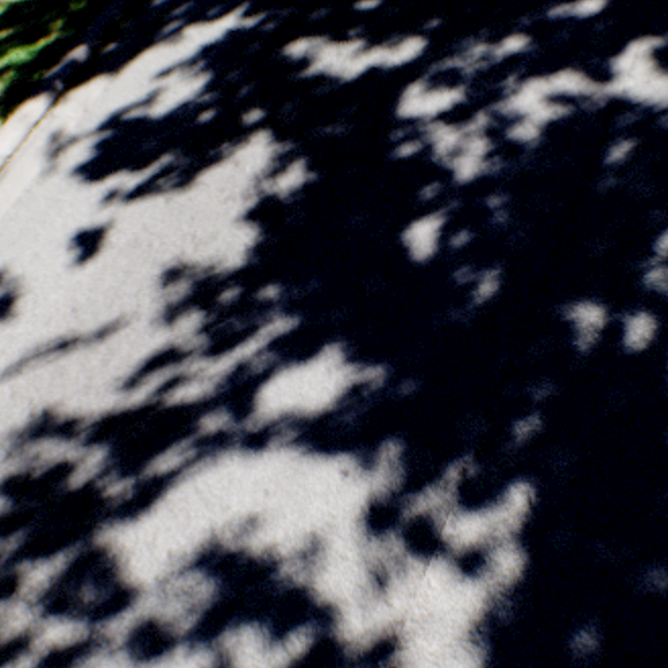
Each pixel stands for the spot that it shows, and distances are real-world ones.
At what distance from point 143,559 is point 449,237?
8.01 ft

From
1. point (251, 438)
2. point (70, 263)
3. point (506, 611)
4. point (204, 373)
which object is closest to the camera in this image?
point (506, 611)

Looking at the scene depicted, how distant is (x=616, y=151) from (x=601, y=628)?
2.64m

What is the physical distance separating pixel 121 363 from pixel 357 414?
63.7 inches

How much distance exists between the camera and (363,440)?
140 inches

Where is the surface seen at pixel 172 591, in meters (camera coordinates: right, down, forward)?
(-0.79, 1.30, 3.60)

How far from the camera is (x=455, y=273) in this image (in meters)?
3.78

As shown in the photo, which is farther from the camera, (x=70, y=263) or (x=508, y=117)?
(x=70, y=263)

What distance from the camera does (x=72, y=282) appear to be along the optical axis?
478cm

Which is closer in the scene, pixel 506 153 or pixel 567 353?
pixel 567 353

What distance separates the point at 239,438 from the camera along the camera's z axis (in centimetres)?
383

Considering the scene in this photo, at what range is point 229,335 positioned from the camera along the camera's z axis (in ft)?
13.6

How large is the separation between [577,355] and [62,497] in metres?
3.01

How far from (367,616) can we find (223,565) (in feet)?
2.68

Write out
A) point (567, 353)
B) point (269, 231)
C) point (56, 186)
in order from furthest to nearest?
point (56, 186)
point (269, 231)
point (567, 353)

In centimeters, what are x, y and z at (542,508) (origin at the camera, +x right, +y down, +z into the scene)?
(102, 84, 310)

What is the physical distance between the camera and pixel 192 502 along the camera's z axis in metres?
3.77

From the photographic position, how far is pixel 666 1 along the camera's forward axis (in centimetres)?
406

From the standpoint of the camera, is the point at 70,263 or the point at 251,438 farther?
the point at 70,263

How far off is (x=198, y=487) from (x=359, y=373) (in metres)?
1.06

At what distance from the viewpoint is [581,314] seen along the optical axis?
11.2ft

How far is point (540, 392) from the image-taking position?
332 centimetres

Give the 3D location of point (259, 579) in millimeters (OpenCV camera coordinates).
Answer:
(-345, 1216, 3462)
